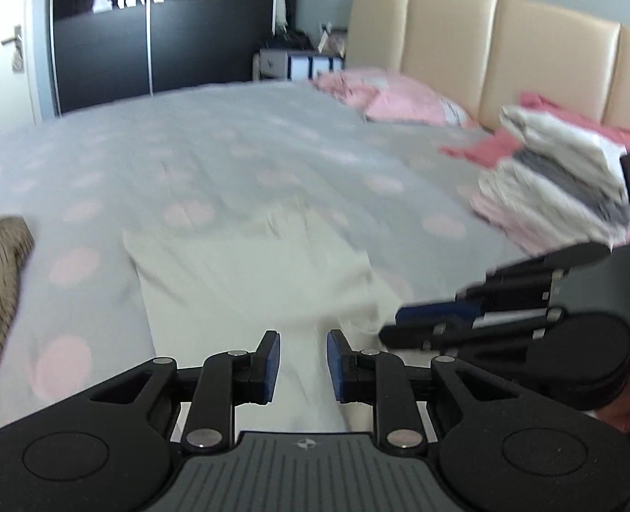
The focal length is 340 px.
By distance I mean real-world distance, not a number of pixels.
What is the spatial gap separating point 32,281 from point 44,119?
2.18 m

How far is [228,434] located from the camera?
6.1 cm

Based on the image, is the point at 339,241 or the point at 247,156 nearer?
the point at 339,241

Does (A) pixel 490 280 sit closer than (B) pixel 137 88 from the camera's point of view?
Yes

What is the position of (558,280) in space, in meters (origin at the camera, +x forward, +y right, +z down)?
(0.151, 0.133, 0.013)

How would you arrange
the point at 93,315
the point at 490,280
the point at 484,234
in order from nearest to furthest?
the point at 490,280, the point at 93,315, the point at 484,234

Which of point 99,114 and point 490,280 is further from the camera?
point 99,114

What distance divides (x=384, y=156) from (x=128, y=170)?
52.6 cm

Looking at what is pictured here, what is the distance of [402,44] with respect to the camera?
1.27 metres

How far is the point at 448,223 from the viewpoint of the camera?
0.48 meters

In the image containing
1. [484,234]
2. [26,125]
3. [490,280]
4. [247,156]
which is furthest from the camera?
[26,125]

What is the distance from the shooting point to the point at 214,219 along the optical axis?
0.44 m

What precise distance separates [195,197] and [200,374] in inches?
17.74

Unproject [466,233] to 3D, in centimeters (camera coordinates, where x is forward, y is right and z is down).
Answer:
(46.4, 22.1, -3.3)

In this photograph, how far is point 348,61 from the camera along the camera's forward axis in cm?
161.1

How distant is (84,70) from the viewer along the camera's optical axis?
1.62m

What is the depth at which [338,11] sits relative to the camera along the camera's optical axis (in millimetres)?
1673

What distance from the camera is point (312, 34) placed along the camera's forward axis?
1.97m

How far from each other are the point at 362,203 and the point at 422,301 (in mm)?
212

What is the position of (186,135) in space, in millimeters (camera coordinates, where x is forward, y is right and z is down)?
(750, -310, -293)

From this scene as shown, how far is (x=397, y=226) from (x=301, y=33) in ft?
7.00

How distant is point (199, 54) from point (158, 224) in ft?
6.91

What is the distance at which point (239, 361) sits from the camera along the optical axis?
0.10 meters
